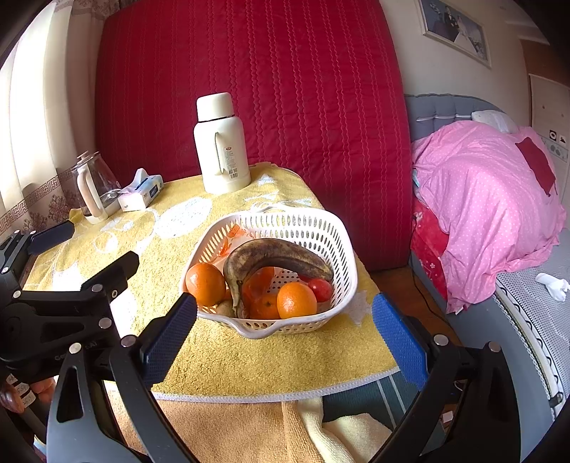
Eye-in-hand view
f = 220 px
Input: Checking: how far is the surface at [235, 233] from my camera right now in cm? Say it as you would aloud.
Output: Twenty-eight centimetres.
Input: Say the depth of the red quilted panel @ [249, 89]. Report lengths in cm. Say it as you would aloud.
Output: Eighty-six centimetres.
Input: Would the surface at [397, 400] be more than 6 centimetres from the camera in this shot? Return a boolean.
Output: True
Input: Please report the distance between the lens and the surface at [433, 103]. Report lengths in cm. Say it as you would aloud.
Output: One hundred four centimetres.
Input: What distance is there between the browned banana @ [274, 260] and the small red fruit @ [320, 289] in cm? Say it as you would aloud.
Output: Six centimetres.
Input: Depth ordering question: the small red fruit @ [320, 289] in front of the surface at [207, 198] relative to the camera? Return a boolean.
Output: True
Input: What distance separates the surface at [431, 337] from the red quilted panel @ [249, 89] in cm? Say it as you would aloud.
Output: One hundred nine centimetres.
Input: Compute the depth of the browned banana @ [274, 260] in camera coordinates. Report lengths in cm. Say it as you would aloud.
Output: Twenty-three centimetres.
